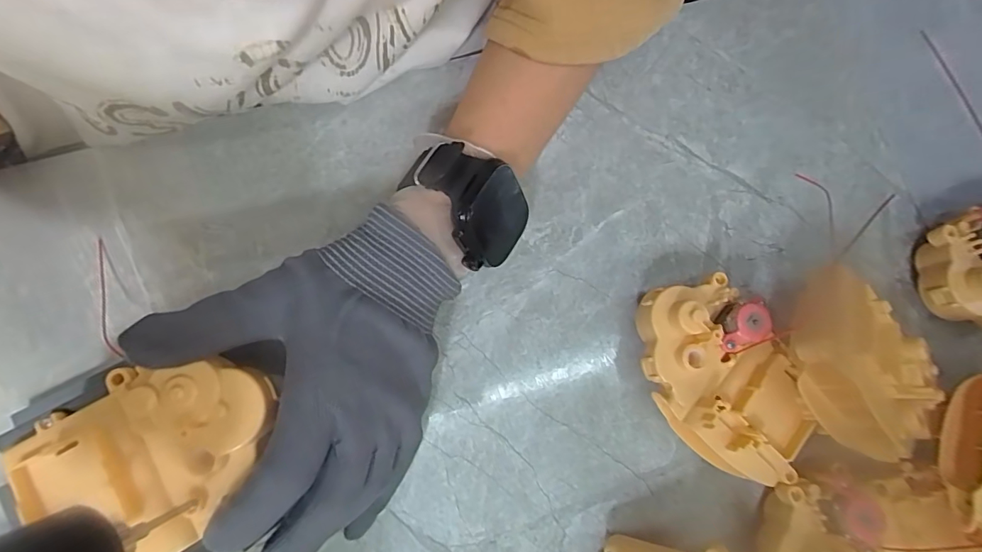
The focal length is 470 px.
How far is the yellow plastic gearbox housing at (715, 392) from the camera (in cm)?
24.1
